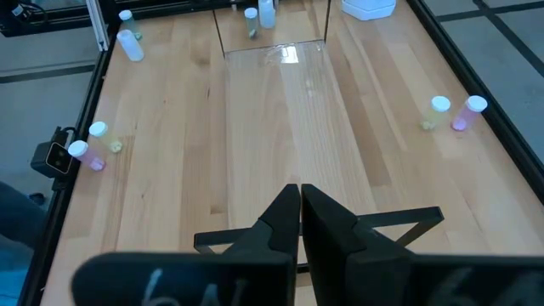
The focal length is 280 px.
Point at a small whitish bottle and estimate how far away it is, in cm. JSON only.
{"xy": [99, 132], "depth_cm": 44.3}
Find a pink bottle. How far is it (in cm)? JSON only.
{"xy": [474, 105], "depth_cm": 41.7}
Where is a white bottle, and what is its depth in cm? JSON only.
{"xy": [125, 35], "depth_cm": 58.0}
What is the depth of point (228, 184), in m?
0.394
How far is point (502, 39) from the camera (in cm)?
174.6
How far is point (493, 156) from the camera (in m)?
0.433
